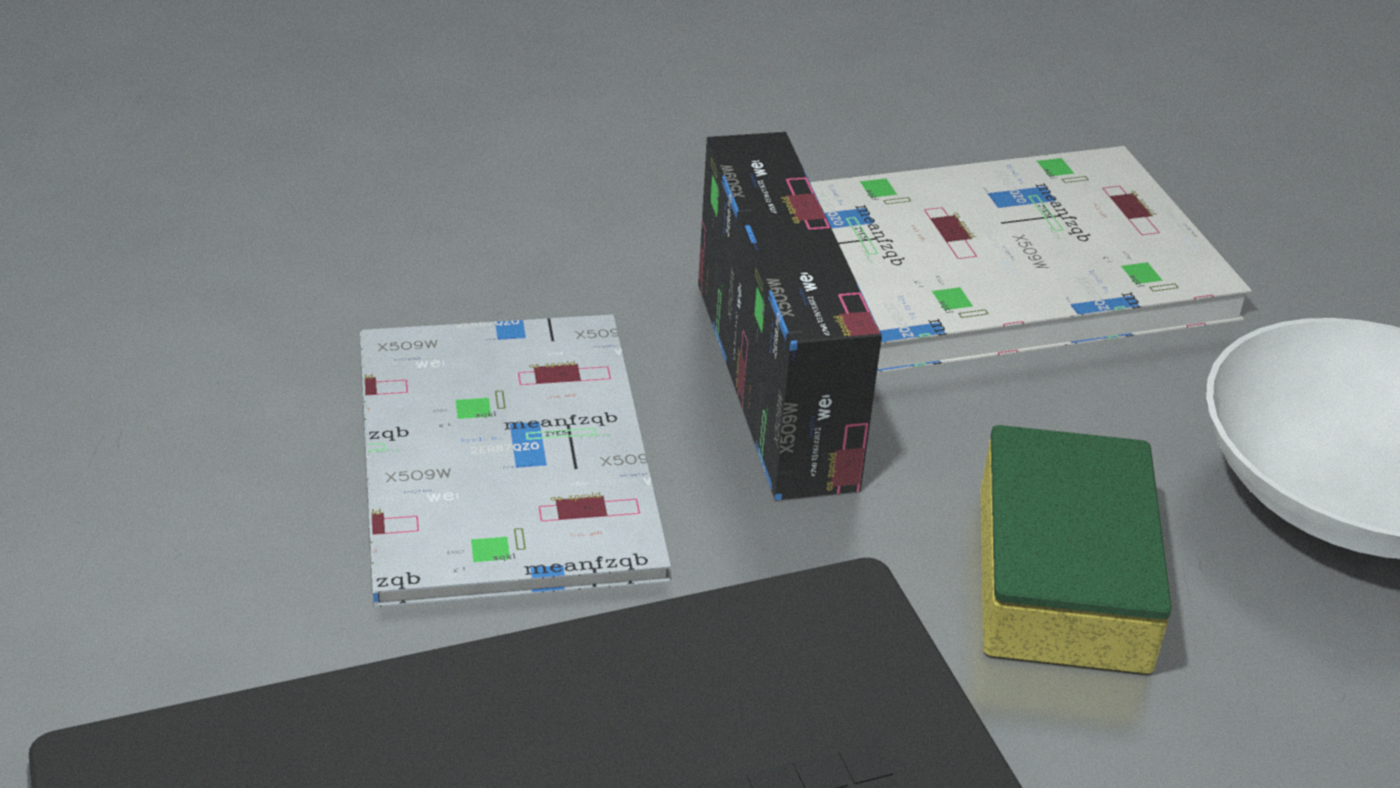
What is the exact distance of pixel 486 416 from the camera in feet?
2.857

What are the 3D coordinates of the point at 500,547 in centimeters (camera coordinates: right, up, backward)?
(-8.6, -6.6, -80.2)

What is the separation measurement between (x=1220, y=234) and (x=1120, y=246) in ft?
0.276

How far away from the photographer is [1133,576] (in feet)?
2.510

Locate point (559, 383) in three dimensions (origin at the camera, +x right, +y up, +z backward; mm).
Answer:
(-67, 5, -893)

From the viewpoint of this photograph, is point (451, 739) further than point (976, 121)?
No

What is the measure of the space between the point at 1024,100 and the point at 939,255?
218 mm

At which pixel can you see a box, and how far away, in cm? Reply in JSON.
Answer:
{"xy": [787, 316], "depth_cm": 80.6}

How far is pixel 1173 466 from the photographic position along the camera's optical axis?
88.2 centimetres

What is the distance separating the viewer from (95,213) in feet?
3.293

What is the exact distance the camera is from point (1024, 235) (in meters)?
0.997

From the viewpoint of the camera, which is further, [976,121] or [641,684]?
[976,121]

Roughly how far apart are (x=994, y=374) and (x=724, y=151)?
17.5 centimetres

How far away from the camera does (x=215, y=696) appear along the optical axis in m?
0.725

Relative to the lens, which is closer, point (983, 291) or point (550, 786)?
point (550, 786)

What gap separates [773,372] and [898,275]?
0.160 m

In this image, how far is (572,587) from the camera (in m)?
0.797

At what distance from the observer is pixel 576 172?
1.060 meters
